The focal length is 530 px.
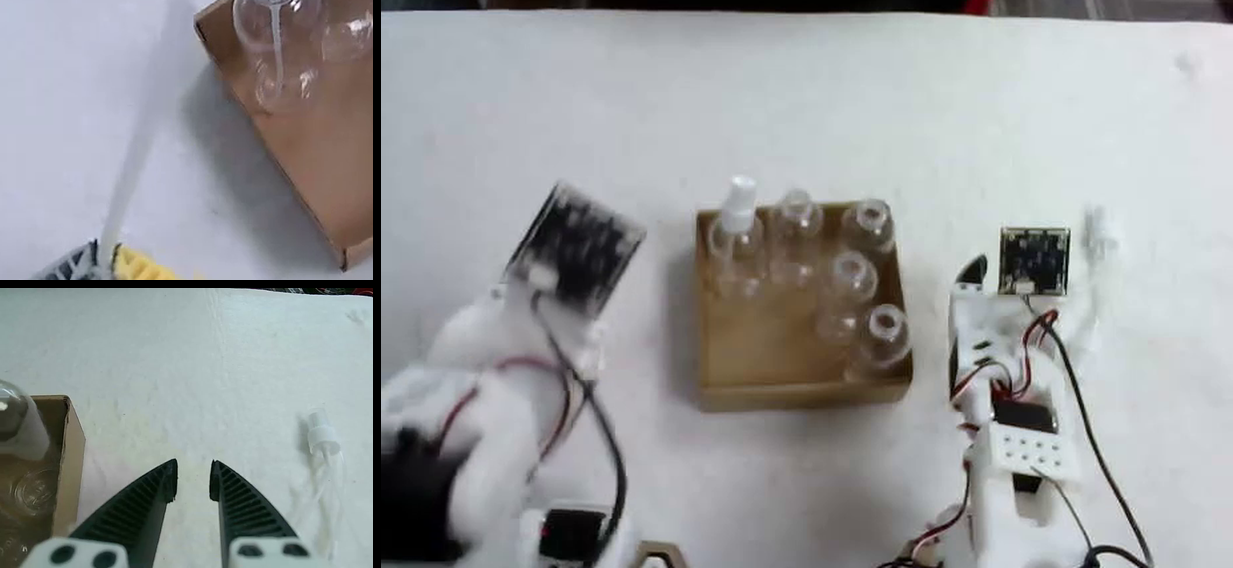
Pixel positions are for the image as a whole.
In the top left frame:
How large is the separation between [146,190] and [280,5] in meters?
0.16

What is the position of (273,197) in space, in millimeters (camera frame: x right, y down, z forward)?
(52, 35, 320)

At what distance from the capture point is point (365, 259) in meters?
0.29

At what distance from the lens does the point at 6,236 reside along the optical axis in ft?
1.14

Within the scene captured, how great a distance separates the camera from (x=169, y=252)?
0.32m

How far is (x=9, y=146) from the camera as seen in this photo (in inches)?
14.54

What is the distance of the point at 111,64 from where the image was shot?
371 mm

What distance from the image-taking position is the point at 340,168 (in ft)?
1.03

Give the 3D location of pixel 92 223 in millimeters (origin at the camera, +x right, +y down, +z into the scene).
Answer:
(-61, 55, 338)

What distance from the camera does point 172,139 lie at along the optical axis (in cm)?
34.5

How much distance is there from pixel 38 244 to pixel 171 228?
9.2 cm

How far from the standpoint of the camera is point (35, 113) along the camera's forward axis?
37.3cm

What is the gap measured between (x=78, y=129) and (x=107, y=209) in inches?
2.47

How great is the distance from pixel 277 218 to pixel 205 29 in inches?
4.65

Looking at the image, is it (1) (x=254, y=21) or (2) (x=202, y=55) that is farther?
(2) (x=202, y=55)

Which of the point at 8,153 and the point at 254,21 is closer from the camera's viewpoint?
the point at 254,21
